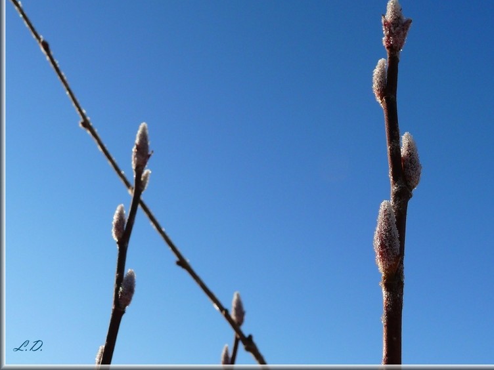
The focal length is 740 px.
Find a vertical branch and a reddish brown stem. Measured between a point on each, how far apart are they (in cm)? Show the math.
Vertical branch: pixel (399, 184), depth ≈ 14.8 cm
Reddish brown stem: pixel (399, 214), depth ≈ 14.5 cm
Gap in the image plane ≈ 0.6 cm
Depth gap = 14.8 − 14.5 = 0.3 cm
Distance = √(gap in the image plane² + depth gap²) = √(0.6² + 0.3²) = 0.7 cm
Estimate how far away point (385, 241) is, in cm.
13.9
